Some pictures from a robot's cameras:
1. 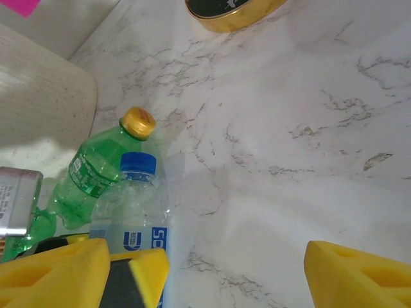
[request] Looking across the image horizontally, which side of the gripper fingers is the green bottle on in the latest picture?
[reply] left
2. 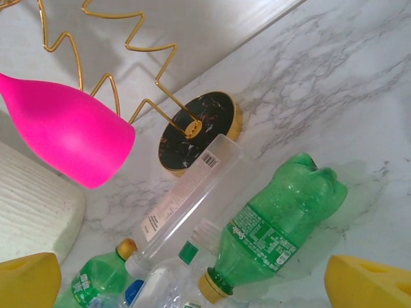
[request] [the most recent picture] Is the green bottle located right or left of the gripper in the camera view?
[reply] right
